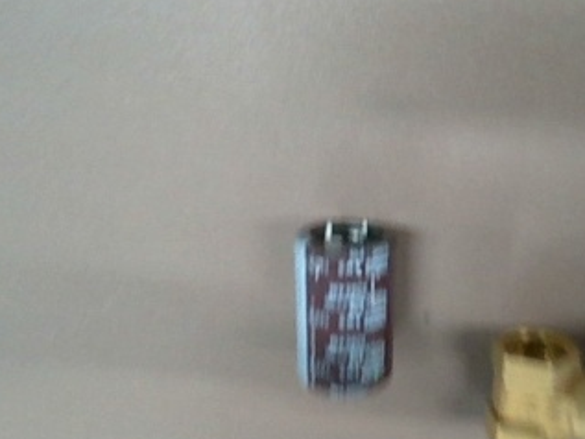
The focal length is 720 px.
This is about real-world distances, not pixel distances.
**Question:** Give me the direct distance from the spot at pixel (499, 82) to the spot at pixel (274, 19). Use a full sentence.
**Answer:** As the crow flies, the spot at pixel (499, 82) to the spot at pixel (274, 19) is 6.6 centimetres.

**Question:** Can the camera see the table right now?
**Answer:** yes

